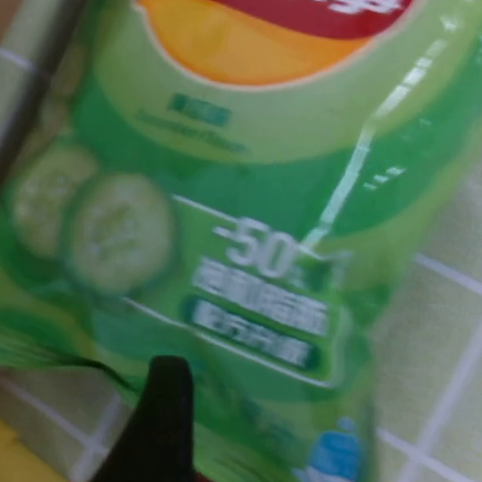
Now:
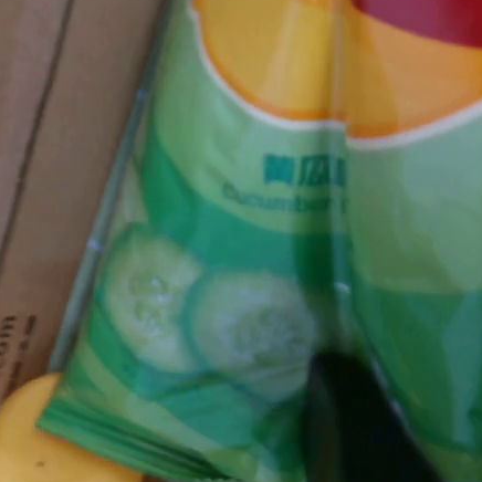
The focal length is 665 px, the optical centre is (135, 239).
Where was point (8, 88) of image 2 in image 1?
out of view
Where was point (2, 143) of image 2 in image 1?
out of view
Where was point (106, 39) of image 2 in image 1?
out of view
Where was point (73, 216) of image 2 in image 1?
out of view
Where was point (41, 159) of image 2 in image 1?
out of view
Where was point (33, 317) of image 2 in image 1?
out of view
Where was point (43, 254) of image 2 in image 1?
out of view
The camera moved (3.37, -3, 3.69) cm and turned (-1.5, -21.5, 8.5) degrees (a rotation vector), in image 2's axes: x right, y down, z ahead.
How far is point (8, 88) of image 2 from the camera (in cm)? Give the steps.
Same point in image 1: out of view, so can't triangulate
Depth ≈ 17.3 cm
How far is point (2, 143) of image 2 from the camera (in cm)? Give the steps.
Same point in image 1: out of view, so can't triangulate
Depth ≈ 17.8 cm
